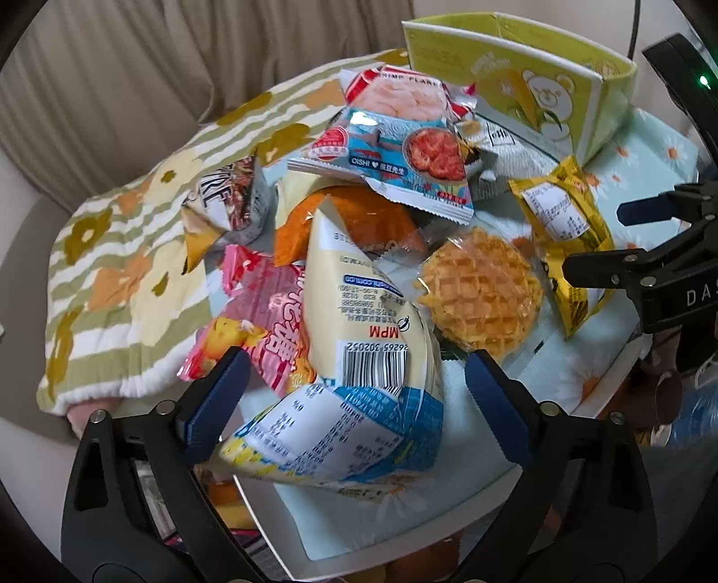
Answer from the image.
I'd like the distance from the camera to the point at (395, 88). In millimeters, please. 154 mm
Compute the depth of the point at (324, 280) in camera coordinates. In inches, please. 4.2 in
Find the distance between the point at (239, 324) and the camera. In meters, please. 0.158 m
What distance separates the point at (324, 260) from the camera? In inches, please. 4.3 in
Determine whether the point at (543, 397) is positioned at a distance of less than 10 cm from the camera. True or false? False
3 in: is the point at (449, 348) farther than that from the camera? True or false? True
